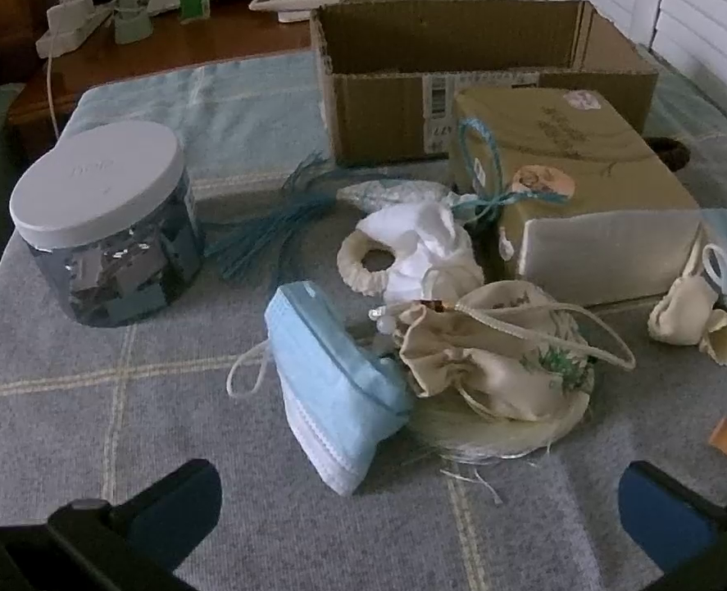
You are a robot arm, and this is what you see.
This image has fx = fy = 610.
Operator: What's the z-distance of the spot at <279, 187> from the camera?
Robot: 0.384 m
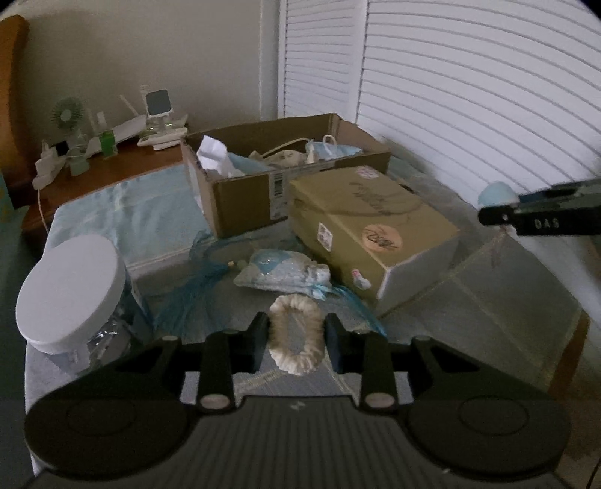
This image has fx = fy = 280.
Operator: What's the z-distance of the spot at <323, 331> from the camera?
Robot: 0.134 m
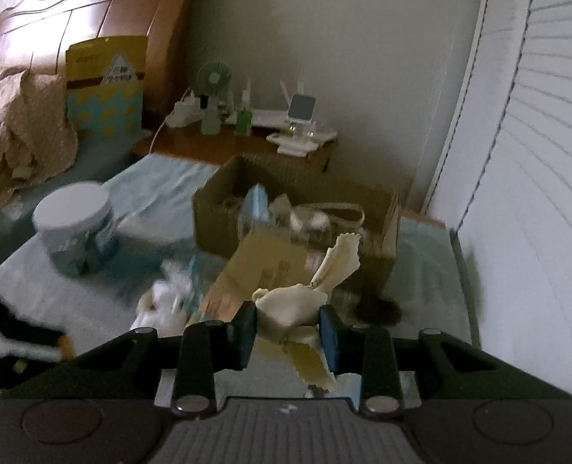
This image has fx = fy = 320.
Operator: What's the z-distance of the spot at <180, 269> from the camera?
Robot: 0.297 m
